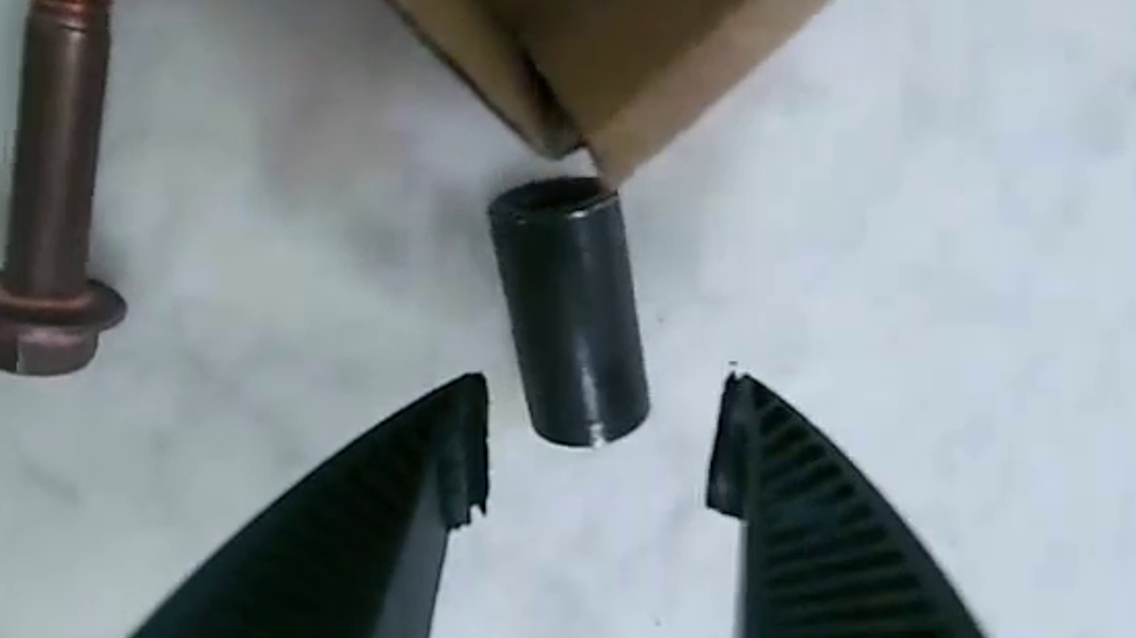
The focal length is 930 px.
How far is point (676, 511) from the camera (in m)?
0.158
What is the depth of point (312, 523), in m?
0.105
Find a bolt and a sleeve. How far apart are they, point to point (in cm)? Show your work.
Bolt: at (56, 71), depth ≈ 12.4 cm
Sleeve: at (571, 306), depth ≈ 13.2 cm
Gap in the image plane ≈ 7.5 cm
Depth gap = 13.2 − 12.4 = 0.8 cm
Distance = √(gap in the image plane² + depth gap²) = √(7.5² + 0.8²) = 7.5 cm
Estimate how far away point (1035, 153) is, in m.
0.141
